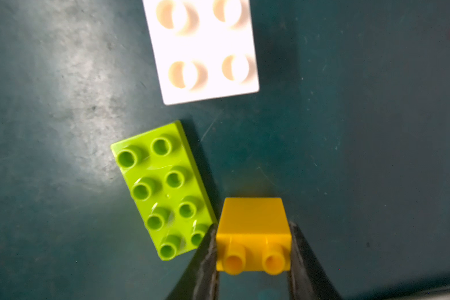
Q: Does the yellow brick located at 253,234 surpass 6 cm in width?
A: no
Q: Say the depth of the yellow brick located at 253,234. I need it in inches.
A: 3.1 in
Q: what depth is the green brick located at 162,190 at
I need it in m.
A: 0.096 m
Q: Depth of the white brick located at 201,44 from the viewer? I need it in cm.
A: 6.4 cm
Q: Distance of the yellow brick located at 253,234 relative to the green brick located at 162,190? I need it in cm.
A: 4.9 cm
